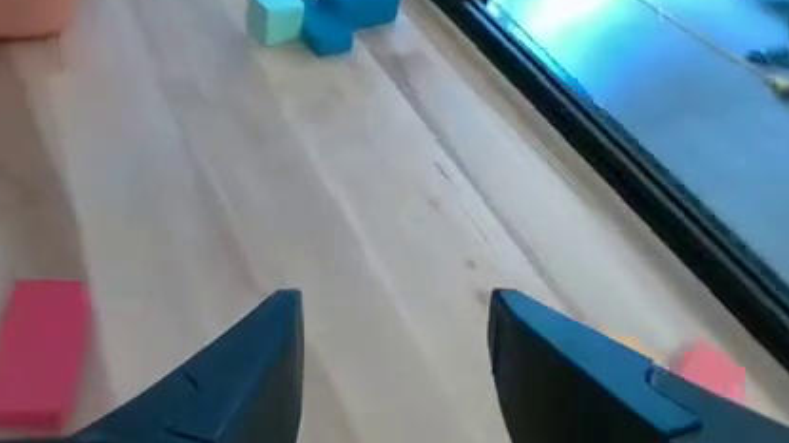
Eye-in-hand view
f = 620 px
> If the light green block at (272, 6) is the target, is a leftward correction in the camera view the wrong move?
No.
> Relative to the light green block at (272, 6), is a rightward gripper move in the camera view a move away from or toward it?
Away from.
> With y growing downward, would a filter keeping objects whose y is greater than the y of the red block at (33, 377) keep the light green block at (272, 6)?
No.
